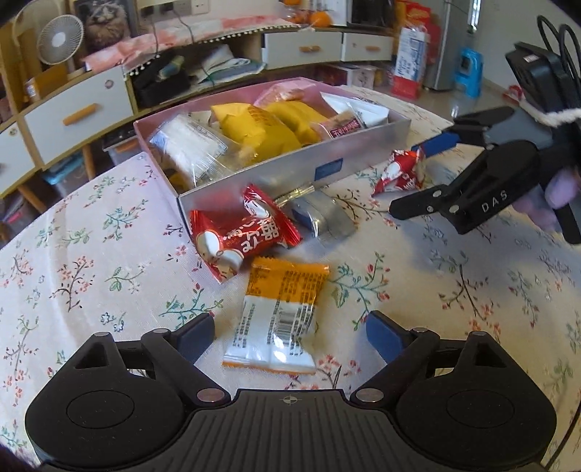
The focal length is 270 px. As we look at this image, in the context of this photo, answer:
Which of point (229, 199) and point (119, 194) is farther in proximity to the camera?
point (119, 194)

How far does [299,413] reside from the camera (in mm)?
55

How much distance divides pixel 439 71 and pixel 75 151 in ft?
7.083

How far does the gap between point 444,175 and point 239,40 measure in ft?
3.518

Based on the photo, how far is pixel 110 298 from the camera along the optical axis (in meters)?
0.164

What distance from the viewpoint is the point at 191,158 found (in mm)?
181

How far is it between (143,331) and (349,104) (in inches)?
10.48

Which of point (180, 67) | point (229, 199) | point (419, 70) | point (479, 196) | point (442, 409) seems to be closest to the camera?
point (442, 409)

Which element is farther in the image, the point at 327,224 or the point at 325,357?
the point at 327,224

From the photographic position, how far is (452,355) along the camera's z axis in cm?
8.0

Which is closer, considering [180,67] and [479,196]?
[479,196]

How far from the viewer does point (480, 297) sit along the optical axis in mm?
158

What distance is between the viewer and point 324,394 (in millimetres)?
61

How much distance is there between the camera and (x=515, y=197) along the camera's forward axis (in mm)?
125

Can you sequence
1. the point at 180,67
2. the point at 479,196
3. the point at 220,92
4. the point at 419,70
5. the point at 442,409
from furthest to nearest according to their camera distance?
the point at 419,70, the point at 220,92, the point at 180,67, the point at 479,196, the point at 442,409

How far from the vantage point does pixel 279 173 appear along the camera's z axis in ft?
0.623

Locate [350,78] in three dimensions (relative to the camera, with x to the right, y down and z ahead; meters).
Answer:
(0.325, -0.948, 1.249)

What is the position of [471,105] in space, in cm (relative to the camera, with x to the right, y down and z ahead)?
(139.3, -113.8, 153.8)

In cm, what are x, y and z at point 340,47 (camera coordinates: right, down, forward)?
(24.3, -101.9, 105.8)

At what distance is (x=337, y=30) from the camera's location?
98.5cm

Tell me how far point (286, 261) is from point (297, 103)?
0.643 ft

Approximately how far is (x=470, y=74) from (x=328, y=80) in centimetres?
149.3

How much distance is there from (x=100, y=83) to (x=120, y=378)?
3.062 feet
